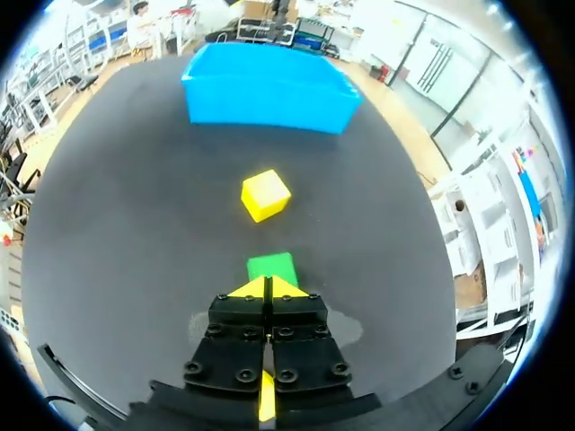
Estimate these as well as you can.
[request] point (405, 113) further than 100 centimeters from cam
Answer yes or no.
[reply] Yes.
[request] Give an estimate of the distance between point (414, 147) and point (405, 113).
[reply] Approximately 89.3 centimeters.
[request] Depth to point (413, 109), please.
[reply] Approximately 224.7 centimeters.
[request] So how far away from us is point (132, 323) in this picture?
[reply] Approximately 10.4 centimeters.
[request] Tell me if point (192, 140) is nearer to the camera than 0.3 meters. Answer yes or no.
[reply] Yes.
